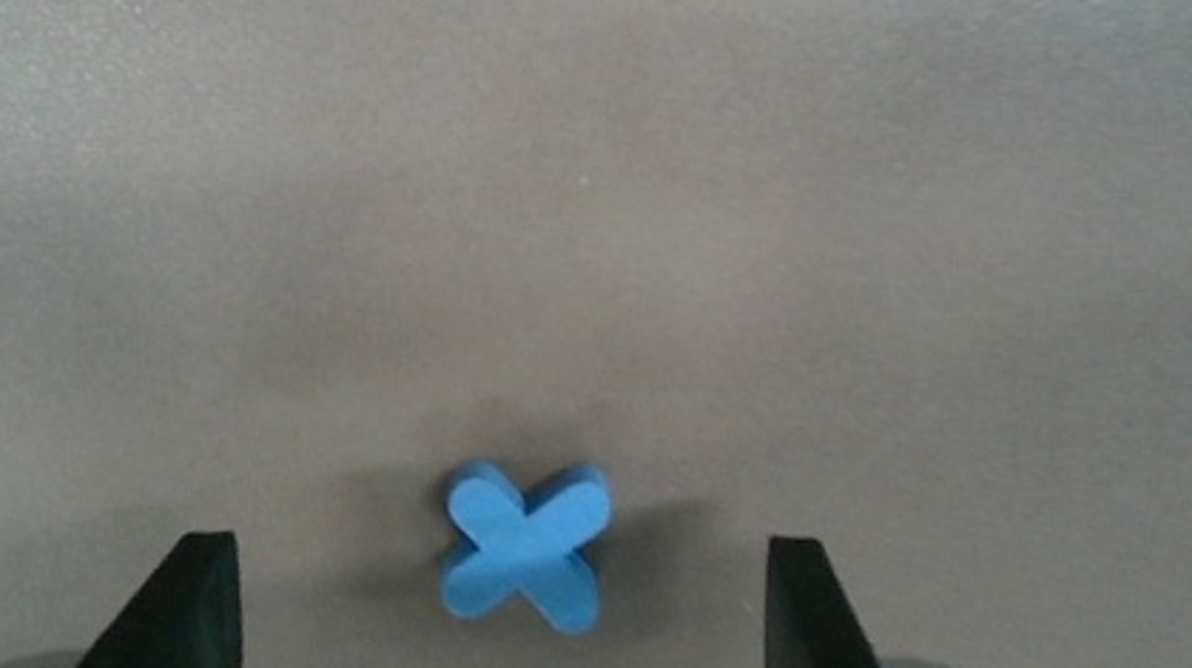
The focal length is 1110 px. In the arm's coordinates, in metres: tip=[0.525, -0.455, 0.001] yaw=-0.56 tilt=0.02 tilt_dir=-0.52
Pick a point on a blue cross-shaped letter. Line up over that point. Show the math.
Blue cross-shaped letter: at (524, 544)
Going straight down, the gripper lands at: (500, 611)
Gap right in the picture ≈ 0.004 m
Gap up in the picture ≈ 0.011 m
Picture right, in the arm's axes = (cos(yaw), sin(yaw)) = (cos(-0.56), sin(-0.56)) = (0.847, -0.531)
Picture up, in the arm's axes = (-sin(yaw), cos(yaw)) = (0.531, 0.847)
Move = gap right · picture right + gap up · picture up = 0.004 · (0.847, -0.531) + 0.011 · (0.531, 0.847) = (0.009, 0.007) m
Goal = tip + move = (0.525, -0.455) + (0.009, 0.007) = (0.534, -0.448) m
Length of the move = √(0.009² + 0.007²) = 0.011 m
Lined up before moving (within 0.02 m)? 0.011 < 0.02, so yes
